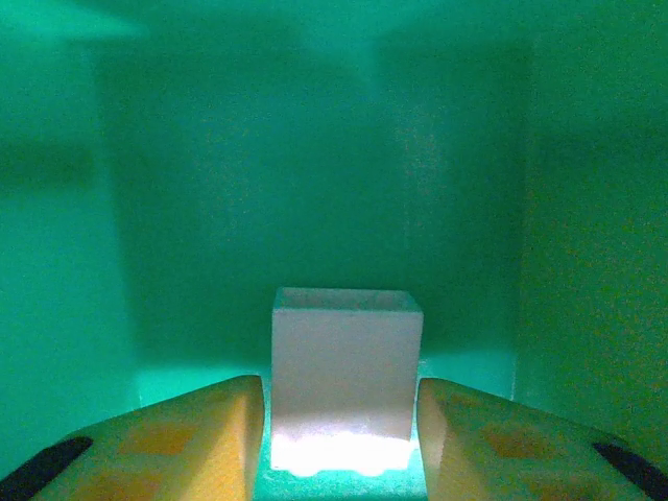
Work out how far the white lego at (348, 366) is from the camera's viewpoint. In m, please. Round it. roughly 0.08 metres
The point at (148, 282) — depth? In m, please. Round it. roughly 0.10 metres
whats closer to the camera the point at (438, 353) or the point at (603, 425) the point at (603, 425)
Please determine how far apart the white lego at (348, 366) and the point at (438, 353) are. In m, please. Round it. roughly 0.03 metres
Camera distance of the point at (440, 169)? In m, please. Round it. roughly 0.09 metres
